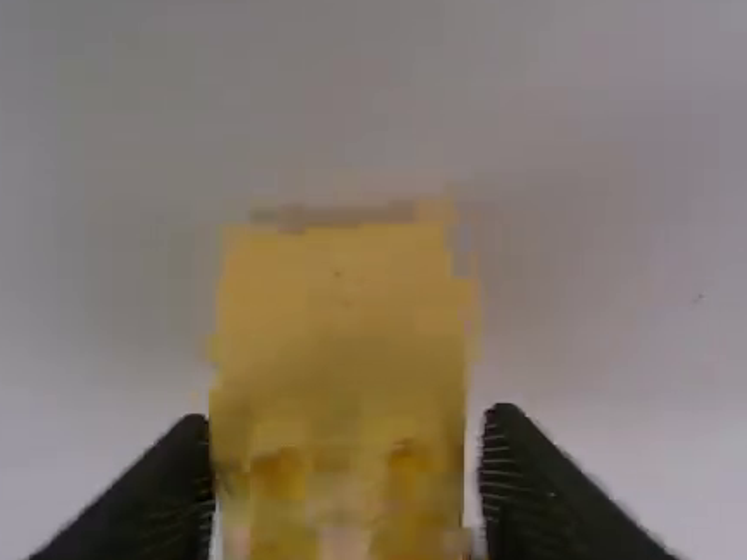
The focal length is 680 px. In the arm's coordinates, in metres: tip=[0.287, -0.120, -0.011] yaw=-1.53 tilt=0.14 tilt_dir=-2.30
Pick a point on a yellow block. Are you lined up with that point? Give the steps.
Yellow block: pixel (342, 342)
Where the gripper would land: (351, 446)
Gap right in the picture ≈ -0.001 m
Gap up in the picture ≈ 0.021 m
Picture right, in the arm's axes = (cos(yaw), sin(yaw)) = (cos(-1.53), sin(-1.53)) = (0.041, -0.999)
Picture up, in the arm's axes = (-sin(yaw), cos(yaw)) = (0.999, 0.041)
Move = gap right × picture right + gap up × picture up = -0.001 × (0.041, -0.999) + 0.021 × (0.999, 0.041) = (0.021, 0.002) m
Target = tip + move = (0.287, -0.120) + (0.021, 0.002) = (0.308, -0.118) m
Distance to move = √(0.021² + 0.002²) = 0.021 m
Lined up (within 0.02 m)? 0.021 ≥ 0.02, so no
